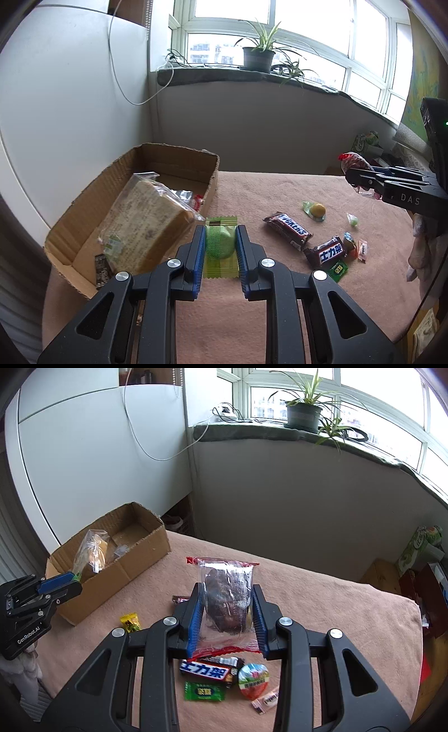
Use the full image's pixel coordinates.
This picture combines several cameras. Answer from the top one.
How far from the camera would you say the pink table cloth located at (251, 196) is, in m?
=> The camera is 0.300 m from the pink table cloth located at (251, 196).
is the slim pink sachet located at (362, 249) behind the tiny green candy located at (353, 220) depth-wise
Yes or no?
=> No.
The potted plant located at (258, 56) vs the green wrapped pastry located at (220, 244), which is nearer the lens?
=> The green wrapped pastry sits closer.
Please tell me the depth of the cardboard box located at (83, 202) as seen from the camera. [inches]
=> About 7.5 in.
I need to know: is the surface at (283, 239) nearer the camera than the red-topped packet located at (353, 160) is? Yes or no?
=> No.
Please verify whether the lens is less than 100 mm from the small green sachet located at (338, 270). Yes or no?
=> No.
